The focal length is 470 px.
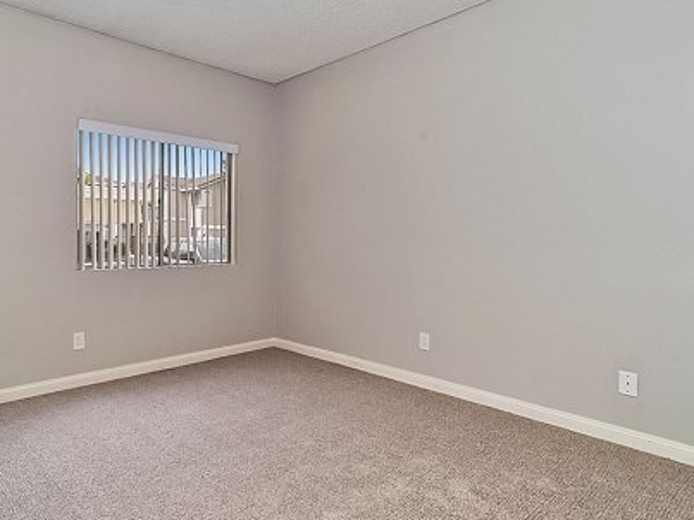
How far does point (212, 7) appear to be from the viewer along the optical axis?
2.91 m

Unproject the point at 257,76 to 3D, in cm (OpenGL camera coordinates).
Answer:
(-84, 170, -424)

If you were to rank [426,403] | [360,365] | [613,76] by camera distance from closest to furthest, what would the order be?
[613,76] → [426,403] → [360,365]

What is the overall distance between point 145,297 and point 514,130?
2.84 metres

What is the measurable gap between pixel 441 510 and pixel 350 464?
0.48m

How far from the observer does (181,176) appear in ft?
11.9

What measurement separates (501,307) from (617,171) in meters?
0.99

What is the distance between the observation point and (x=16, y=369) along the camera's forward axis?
2.84 metres

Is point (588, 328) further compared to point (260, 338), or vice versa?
point (260, 338)

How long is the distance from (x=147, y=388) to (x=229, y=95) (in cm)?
255

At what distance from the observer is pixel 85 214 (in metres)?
3.07

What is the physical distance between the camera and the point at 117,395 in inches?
119

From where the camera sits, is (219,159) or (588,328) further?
(219,159)

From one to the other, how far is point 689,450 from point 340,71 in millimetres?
3283

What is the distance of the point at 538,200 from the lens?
117 inches

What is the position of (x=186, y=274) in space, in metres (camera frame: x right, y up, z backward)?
(-1.35, -0.12, -3.82)

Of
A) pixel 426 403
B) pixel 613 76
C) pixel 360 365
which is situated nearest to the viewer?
pixel 613 76

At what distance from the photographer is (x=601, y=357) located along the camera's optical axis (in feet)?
9.12

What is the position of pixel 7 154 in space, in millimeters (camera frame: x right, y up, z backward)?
(-2175, 677, -2727)

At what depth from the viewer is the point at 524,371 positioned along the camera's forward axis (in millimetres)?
3057

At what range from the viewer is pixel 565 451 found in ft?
8.41

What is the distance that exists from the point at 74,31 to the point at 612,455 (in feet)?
13.4

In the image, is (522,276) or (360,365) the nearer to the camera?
(522,276)
